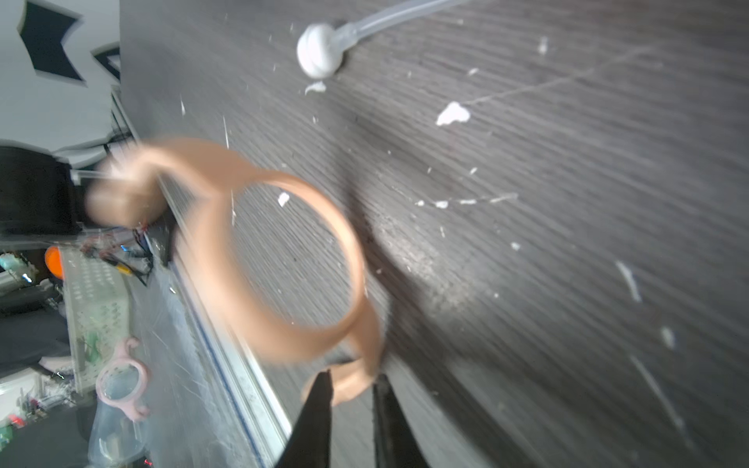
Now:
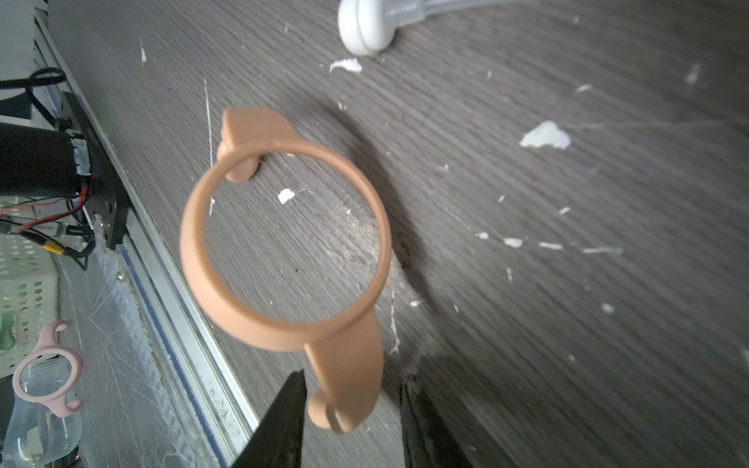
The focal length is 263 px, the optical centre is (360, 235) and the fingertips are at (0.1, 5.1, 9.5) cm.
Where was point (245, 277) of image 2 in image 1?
[260, 273]
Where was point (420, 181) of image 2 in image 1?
[373, 168]
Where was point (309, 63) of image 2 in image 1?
[291, 91]
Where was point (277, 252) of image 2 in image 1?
[281, 247]
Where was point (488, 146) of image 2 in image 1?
[415, 130]
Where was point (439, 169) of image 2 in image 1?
[384, 155]
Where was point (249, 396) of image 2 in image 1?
[270, 379]
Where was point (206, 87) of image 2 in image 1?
[225, 123]
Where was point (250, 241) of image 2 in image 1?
[261, 241]
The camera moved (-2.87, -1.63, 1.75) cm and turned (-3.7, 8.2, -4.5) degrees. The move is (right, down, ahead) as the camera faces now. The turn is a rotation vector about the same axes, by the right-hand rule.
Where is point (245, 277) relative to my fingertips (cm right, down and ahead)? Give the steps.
In image 1: (260, 273)
Lens distortion: small
Without the rotation = (260, 273) rotated by (3.7, -8.2, 4.5) degrees = (213, 248)
Disparity in x = 213 - 245 = -32 px
Pixels from centre = 213 - 360 = -147 px
Depth = (focal length * move right - pixels from centre * move ahead) / disparity = (263 * (-2.87) - (-147) * 1.75) / (-32) = (-754.81 - (-257.25)) / (-32) = -497.56 / (-32) = 15.5 cm
Right of the camera ≈ -6.8 cm
Down from the camera ≈ 2.3 cm
Offset = (right, down, depth) - fingertips = (-6.8, 2.3, 15.5) - (0.1, 5.1, 9.5) = (-6.9, -2.8, 6.0) cm
Between the fingers? no
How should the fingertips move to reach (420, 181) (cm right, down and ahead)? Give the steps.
In image 1: (373, 168)
Lens distortion: small
Without the rotation = (373, 168) rotated by (3.7, -8.2, 4.5) degrees = (341, 149)
Disparity in x = 341 - 420 = -79 px
Pixels from centre = 341 - 360 = -19 px
Depth = (focal length * move right - pixels from centre * move ahead) / disparity = (263 * (-2.87) - (-19) * 1.75) / (-79) = (-754.81 - (-33.25)) / (-79) = -721.56 / (-79) = 9.1 cm
Right of the camera = (x - centre x) * depth / focal length = (420 - 360) * 9.1 / 263 = 2.1 cm
Down from the camera = (y - centre y) * depth / focal length = (181 - 235) * 9.1 / 263 = -1.9 cm
Offset = (right, down, depth) - fingertips = (2.1, -1.9, 9.1) - (0.1, 5.1, 9.5) = (2.0, -7.0, -0.4) cm
Between the fingers? no
